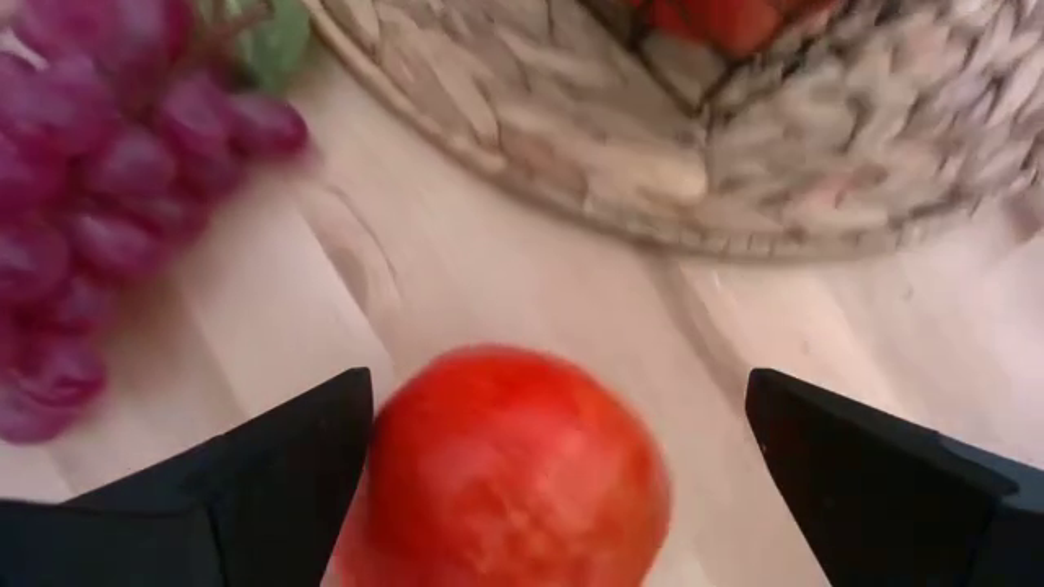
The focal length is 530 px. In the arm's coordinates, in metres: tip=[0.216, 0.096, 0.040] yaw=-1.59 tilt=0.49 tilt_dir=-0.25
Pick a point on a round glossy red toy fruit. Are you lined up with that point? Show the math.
Round glossy red toy fruit: at (516, 491)
Spot straight below the gripper: (531, 378)
Gap right in the image ~ -0.013 m
Gap up in the image ~ -0.019 m
Image right, in the arm's axes = (cos(yaw), sin(yaw)) = (cos(-1.59), sin(-1.59)) = (-0.019, -1.000)
Image up, in the arm's axes = (-sin(yaw), cos(yaw)) = (1.000, -0.019)
Move = gap right * image right + gap up * image up = -0.013 * (-0.019, -1.000) + (-0.019) * (1.000, -0.019) = (-0.019, 0.013) m
New position = tip + move = (0.216, 0.096) + (-0.019, 0.013) = (0.197, 0.109) m
Distance to move = sqrt((-0.019)**2 + 0.013**2) = 0.023 m
Lined up (within 0.02 m)? 0.023 >= 0.02, so no
